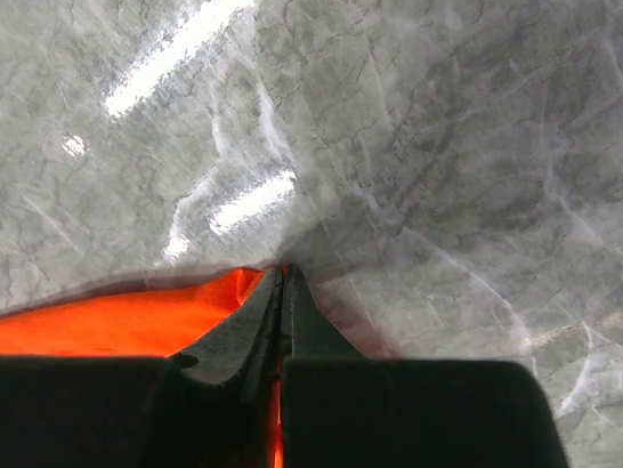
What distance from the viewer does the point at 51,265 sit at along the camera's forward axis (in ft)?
0.570

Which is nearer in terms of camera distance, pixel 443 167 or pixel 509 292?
pixel 443 167

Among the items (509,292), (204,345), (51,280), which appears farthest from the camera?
(51,280)

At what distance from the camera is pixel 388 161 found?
0.390 feet

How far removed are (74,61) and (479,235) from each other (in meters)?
0.122

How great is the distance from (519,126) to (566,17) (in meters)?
0.024

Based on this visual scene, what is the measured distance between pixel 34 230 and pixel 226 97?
3.91 inches

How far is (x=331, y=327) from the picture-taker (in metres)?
0.094

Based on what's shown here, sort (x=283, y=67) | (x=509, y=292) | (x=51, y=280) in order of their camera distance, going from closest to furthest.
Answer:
(x=283, y=67) → (x=509, y=292) → (x=51, y=280)

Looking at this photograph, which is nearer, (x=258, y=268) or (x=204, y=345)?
(x=204, y=345)

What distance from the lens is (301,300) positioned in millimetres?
111

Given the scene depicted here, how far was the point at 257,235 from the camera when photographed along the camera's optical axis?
0.144m

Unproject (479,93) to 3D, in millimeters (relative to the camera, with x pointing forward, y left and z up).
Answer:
(104, -39, 33)

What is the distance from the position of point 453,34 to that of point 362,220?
0.055 meters

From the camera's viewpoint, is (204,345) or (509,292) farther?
(509,292)

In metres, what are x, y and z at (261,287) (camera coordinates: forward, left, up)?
(0.122, 0.014, -0.014)

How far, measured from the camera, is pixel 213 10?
103 mm

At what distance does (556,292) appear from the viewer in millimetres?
135

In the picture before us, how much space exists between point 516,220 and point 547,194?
0.035ft

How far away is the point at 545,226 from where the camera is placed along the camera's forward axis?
0.399 ft

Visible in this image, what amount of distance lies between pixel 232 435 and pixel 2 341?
203 mm

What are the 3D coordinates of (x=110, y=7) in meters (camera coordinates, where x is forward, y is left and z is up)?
(0.107, 0.050, 0.056)

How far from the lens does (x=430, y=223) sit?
5.05 inches
